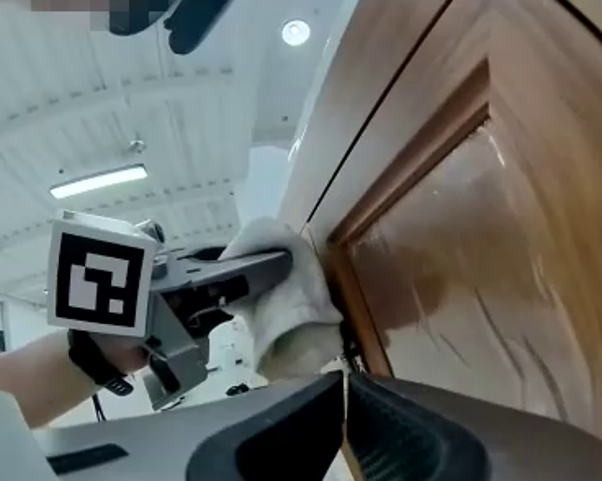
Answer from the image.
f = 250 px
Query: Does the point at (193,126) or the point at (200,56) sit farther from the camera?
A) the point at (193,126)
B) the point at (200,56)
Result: A) the point at (193,126)
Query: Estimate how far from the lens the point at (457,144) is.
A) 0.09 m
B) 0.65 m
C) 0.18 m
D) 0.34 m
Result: A) 0.09 m
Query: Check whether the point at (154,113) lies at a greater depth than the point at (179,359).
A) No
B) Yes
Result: B) Yes
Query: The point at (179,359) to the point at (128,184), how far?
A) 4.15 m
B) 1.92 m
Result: A) 4.15 m
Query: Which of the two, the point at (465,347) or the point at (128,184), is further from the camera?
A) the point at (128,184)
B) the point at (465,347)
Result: A) the point at (128,184)
